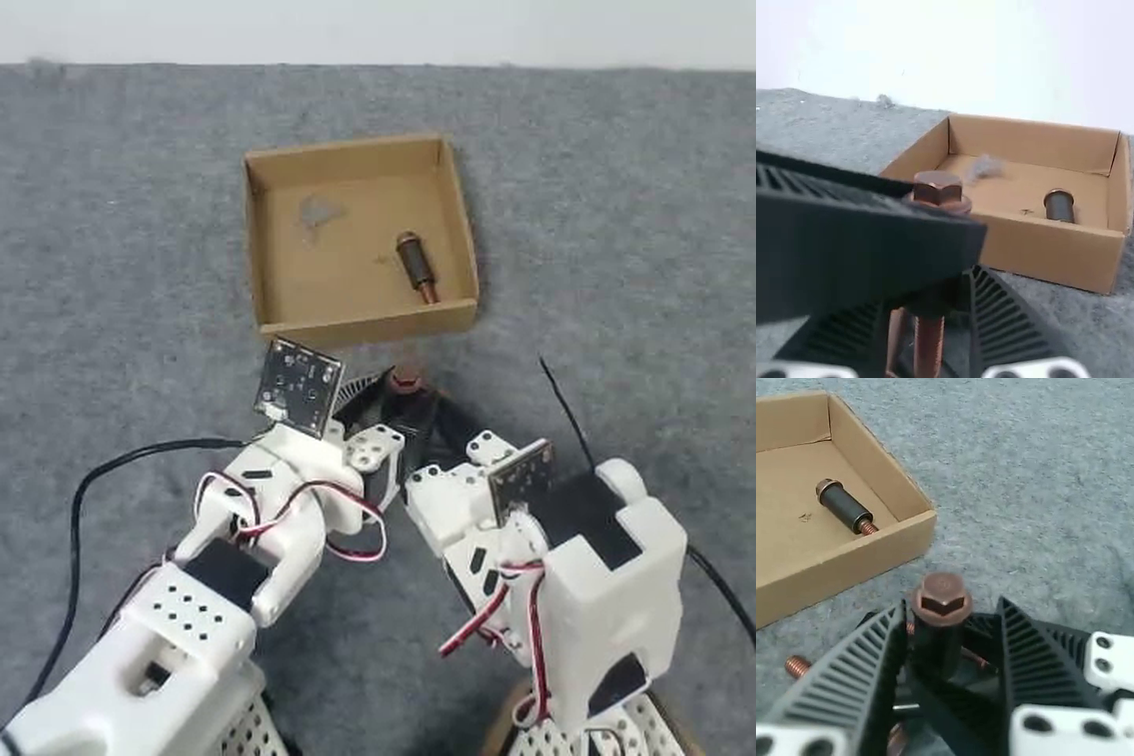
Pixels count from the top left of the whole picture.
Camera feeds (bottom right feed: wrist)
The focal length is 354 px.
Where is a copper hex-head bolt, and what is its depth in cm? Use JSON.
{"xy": [941, 599], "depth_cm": 10.7}
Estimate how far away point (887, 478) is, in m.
0.26
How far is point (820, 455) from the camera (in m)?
0.29
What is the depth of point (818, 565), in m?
0.17
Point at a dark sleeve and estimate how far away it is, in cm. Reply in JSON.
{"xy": [935, 646], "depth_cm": 11.5}
